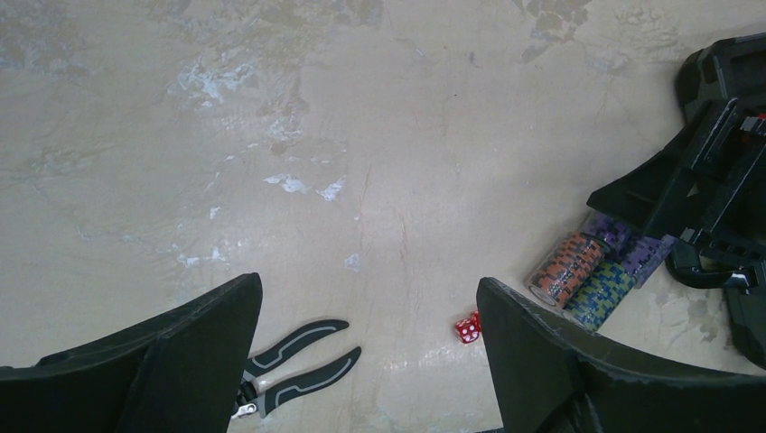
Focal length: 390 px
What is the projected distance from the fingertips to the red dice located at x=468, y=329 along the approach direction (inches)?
3.4
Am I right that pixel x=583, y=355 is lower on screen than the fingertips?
yes
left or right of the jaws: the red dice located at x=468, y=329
right
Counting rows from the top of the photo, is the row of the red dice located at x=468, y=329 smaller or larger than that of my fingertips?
larger
